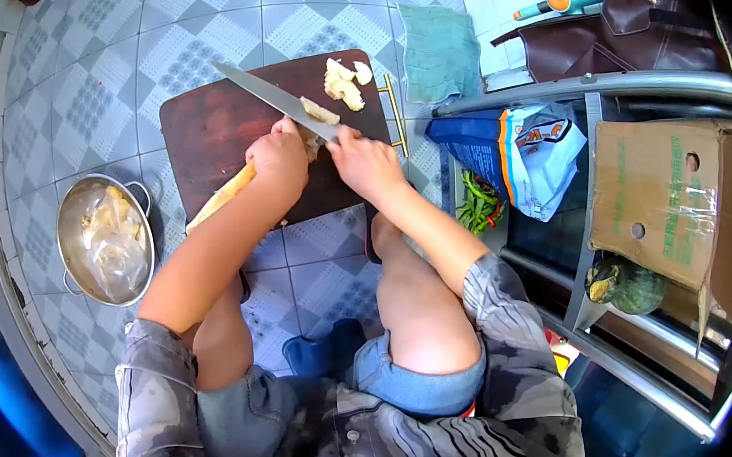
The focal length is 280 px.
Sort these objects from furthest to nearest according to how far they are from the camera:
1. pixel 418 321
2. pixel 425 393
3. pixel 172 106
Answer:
1. pixel 172 106
2. pixel 418 321
3. pixel 425 393

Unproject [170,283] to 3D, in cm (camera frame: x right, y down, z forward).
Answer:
(-16.5, 4.9, 19.3)

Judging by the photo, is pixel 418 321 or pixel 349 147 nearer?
pixel 418 321

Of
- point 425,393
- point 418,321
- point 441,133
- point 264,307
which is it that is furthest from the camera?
point 264,307

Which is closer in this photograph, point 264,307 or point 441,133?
point 441,133

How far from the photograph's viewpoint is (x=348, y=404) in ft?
0.851

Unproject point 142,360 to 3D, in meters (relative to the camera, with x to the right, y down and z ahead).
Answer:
(-0.170, 0.106, 0.148)

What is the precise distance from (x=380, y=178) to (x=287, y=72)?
0.223 metres

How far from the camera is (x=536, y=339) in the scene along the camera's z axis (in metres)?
0.234

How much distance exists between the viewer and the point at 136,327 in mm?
166

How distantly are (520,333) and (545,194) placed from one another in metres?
0.295

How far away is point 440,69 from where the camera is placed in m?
0.618

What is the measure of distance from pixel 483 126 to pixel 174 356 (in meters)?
0.539

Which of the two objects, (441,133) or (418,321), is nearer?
(418,321)

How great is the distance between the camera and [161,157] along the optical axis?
0.467 meters

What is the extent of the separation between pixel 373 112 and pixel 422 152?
26.2 centimetres

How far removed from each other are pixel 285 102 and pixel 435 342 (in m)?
0.374

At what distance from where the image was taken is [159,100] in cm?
43.2

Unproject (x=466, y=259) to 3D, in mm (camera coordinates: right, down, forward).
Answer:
(121, 37, 320)

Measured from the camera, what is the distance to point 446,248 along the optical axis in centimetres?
33.6

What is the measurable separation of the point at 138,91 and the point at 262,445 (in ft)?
2.256

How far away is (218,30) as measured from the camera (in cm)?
43.5

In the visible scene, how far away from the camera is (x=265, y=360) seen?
0.655m
